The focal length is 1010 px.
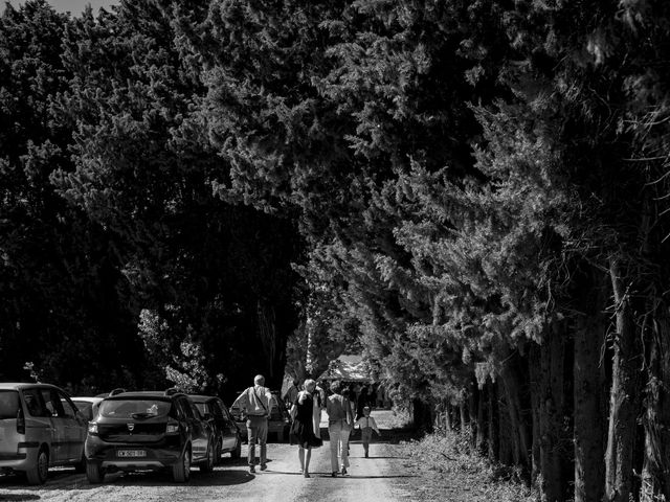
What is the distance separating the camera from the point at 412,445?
29.6m

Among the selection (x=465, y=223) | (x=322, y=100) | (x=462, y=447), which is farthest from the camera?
(x=462, y=447)

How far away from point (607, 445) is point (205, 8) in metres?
21.9

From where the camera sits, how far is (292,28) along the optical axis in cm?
1803

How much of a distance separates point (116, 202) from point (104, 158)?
1.64 meters

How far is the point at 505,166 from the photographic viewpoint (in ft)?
34.7

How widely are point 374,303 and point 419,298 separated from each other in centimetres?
495

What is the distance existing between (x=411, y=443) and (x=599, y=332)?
1868 centimetres

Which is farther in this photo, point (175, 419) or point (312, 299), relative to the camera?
point (312, 299)

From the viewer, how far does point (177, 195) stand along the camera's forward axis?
3625 cm

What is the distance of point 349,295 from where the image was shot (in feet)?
71.0

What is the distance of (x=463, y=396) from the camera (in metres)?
19.5

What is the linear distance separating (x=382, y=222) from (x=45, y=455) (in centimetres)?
693

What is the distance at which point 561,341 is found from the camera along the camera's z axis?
13562 mm

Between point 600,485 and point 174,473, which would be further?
point 174,473

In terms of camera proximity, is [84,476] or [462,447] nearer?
[84,476]

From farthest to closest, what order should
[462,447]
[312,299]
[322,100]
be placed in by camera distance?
[312,299], [462,447], [322,100]

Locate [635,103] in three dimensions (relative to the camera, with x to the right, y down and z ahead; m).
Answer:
(2.27, -1.12, 7.59)

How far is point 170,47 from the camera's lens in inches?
1350

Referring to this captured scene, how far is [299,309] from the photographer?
127ft

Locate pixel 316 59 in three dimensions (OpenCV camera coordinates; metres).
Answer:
(-0.32, -3.37, 17.64)

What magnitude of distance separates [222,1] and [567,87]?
11591 millimetres

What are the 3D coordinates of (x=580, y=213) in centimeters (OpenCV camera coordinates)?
(253, -38, 1037)
